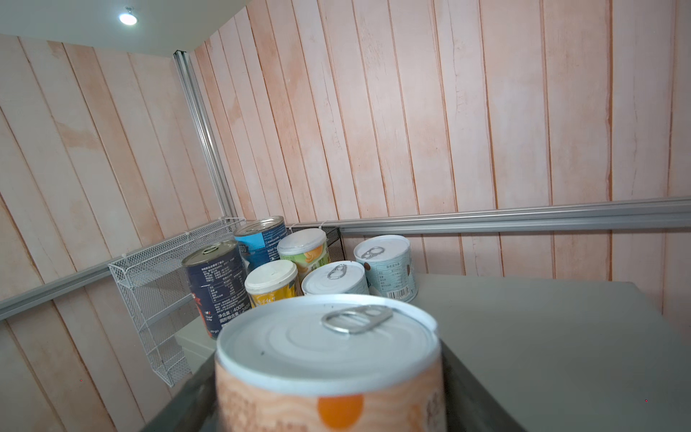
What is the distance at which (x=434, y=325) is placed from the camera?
7.7cm

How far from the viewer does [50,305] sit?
1.714 feet

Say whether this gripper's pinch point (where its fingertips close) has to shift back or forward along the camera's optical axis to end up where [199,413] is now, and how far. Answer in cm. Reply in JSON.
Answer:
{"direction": "back", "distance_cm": 3.0}

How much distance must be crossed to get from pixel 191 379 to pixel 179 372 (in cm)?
70.1

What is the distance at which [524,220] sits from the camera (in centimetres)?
39.9

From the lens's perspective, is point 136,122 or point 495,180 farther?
point 136,122

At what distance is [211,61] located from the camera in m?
0.72

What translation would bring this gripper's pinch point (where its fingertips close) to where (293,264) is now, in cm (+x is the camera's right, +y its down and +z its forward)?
(-4.3, 1.2, 21.0)

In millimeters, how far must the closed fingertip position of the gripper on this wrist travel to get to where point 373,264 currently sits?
204

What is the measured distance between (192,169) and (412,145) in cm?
66.5

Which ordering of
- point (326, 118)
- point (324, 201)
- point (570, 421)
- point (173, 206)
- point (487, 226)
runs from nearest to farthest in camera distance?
point (570, 421)
point (487, 226)
point (326, 118)
point (324, 201)
point (173, 206)

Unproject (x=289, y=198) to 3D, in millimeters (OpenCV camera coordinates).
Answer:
(-114, -37, 711)

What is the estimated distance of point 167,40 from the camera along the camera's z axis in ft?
2.17

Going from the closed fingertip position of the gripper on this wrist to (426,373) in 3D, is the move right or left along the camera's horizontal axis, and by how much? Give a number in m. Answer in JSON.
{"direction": "right", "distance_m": 0.025}

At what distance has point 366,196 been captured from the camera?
0.58 metres

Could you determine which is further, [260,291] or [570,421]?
[260,291]

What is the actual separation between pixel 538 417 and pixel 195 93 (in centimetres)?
95.9

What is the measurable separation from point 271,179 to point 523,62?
0.60 m

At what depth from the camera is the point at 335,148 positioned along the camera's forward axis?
59.1cm

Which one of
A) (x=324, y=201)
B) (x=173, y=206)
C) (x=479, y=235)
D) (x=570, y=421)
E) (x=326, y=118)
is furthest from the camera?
(x=173, y=206)

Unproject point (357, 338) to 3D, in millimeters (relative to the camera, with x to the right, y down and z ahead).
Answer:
(9, 37, 75)

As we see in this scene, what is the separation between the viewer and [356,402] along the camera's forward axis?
0.05 metres

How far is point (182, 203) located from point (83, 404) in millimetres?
492

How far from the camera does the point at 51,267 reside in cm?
52.8

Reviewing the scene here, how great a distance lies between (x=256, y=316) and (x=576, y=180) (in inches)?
19.94

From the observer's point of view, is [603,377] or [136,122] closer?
[603,377]

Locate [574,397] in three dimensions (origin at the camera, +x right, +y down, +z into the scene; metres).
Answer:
(0.168, 0.118, 0.164)
